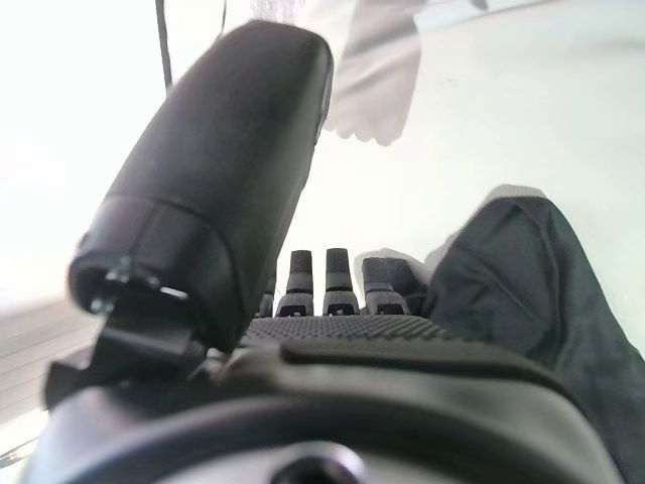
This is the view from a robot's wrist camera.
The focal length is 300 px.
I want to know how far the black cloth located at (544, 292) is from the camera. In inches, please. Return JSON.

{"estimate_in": 11}

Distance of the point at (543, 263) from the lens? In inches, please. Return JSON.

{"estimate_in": 11}

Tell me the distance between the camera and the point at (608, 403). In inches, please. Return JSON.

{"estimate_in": 10}

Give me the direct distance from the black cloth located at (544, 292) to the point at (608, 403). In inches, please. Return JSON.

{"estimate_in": 4}

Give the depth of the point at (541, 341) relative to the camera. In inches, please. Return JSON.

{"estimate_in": 11}

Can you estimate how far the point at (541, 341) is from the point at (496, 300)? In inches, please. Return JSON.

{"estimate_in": 2}

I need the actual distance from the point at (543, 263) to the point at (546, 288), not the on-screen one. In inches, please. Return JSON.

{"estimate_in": 1}

